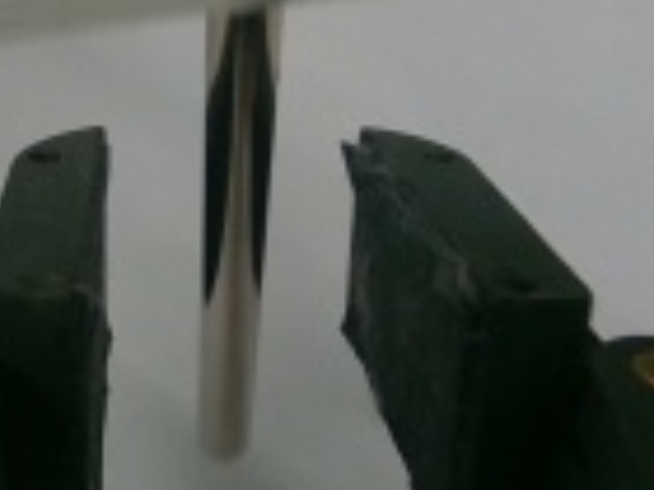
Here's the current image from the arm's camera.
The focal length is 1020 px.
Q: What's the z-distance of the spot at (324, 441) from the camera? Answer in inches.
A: 5.4 inches
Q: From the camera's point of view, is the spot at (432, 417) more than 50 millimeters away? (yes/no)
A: yes
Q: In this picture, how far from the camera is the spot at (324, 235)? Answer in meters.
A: 0.154 meters
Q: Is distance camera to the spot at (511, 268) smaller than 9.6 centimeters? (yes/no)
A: yes
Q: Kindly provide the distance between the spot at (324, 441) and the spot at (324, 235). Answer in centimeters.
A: 3.2 centimeters
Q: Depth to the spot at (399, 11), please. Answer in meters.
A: 0.182 meters
